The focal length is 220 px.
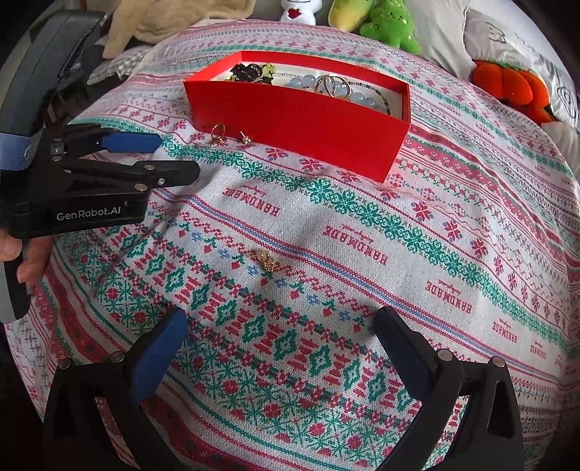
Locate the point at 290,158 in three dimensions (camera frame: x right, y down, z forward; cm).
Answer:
(0.5, -6.6, 16.1)

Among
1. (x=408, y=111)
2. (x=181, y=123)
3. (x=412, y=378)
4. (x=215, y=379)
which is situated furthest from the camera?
(x=181, y=123)

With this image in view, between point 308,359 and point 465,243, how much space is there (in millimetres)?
136

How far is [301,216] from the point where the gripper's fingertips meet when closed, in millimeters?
55

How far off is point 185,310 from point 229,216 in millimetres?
63

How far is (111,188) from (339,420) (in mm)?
154

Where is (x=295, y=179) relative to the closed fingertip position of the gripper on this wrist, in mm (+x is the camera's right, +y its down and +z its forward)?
(7, -81, 19)

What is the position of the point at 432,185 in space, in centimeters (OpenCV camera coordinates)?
(12.7, -5.1, 15.5)

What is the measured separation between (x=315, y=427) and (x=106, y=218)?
0.138 meters

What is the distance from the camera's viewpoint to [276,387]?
8.4 cm

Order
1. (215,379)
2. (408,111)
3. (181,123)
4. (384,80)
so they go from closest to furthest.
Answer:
1. (215,379)
2. (408,111)
3. (384,80)
4. (181,123)

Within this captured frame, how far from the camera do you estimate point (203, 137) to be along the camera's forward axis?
18.5 cm

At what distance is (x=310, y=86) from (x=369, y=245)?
14.0cm

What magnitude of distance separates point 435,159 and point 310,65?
0.157m

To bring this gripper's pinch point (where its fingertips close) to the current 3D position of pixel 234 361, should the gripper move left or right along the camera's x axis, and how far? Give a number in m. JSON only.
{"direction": "left", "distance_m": 0.024}

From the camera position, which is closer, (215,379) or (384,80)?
(215,379)

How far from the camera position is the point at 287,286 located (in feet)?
0.380

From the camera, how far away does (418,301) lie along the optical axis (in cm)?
11.0

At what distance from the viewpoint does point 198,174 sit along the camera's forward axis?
14.8 centimetres

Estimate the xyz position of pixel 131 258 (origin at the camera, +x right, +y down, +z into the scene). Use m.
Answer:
(-0.095, 0.009, 0.115)

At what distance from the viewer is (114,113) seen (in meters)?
0.193

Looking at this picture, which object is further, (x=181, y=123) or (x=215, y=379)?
(x=181, y=123)

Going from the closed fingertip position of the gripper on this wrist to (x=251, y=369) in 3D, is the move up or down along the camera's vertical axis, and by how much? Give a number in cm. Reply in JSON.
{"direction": "down", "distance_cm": 2.0}

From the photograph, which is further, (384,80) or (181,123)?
(181,123)

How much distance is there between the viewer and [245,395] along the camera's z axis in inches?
3.16

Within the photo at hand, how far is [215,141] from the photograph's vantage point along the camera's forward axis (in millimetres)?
178

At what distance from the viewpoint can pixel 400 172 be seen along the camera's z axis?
0.535ft
